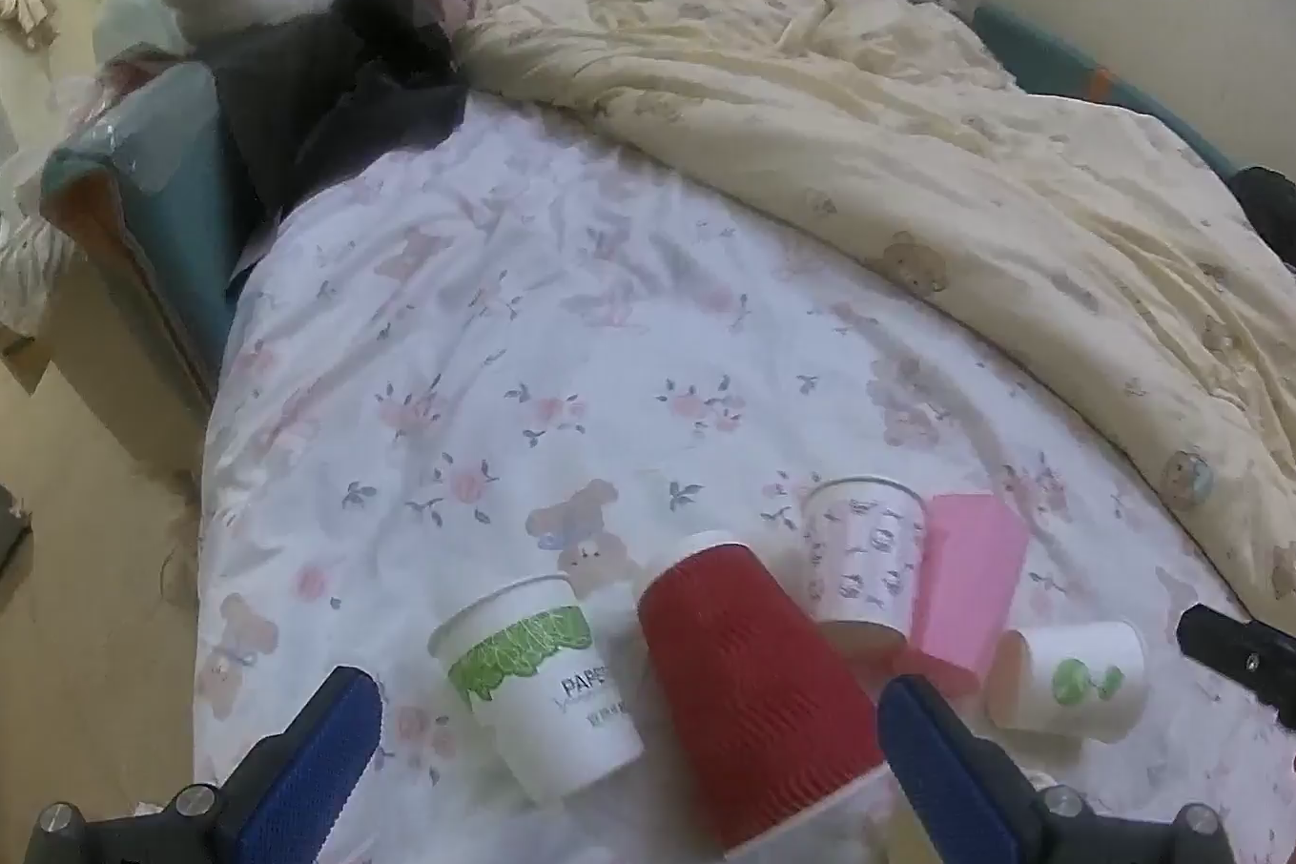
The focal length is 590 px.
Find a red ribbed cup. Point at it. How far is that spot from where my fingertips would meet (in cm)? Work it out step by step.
Where the fingertips would meet: pixel (626, 661), depth ≈ 13.1 cm
Red ribbed cup: pixel (769, 710), depth ≈ 20.0 cm
Forward = object depth - fingertip depth = 20.0 - 13.1 = 6.9 cm
Right of the fingertips ≈ 5.2 cm
Down from the fingertips ≈ 3.8 cm
Straight-line distance = sqrt(forward^2 + right^2 + down^2) = sqrt(6.9^2 + 5.2^2 + 3.8^2) = 9.4 cm
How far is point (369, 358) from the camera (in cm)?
35.7
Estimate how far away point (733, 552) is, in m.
0.25
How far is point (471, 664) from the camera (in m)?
0.22
